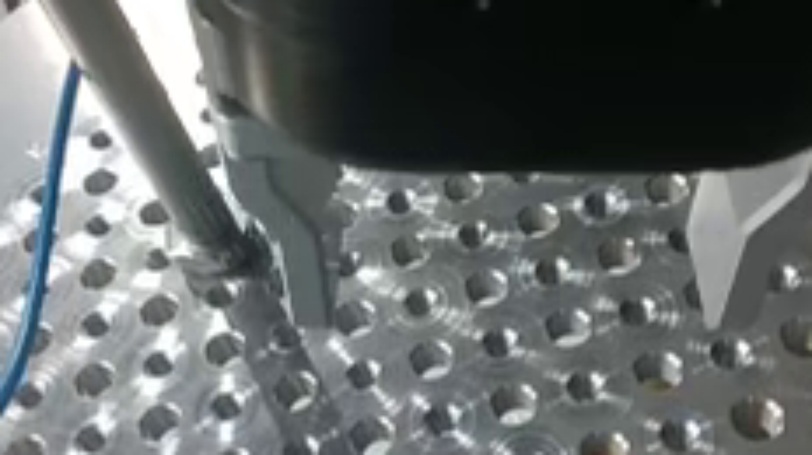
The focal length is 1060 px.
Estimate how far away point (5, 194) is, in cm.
26.3
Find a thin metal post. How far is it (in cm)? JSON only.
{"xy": [120, 68], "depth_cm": 19.1}
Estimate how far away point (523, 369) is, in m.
0.209
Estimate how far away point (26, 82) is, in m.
0.285
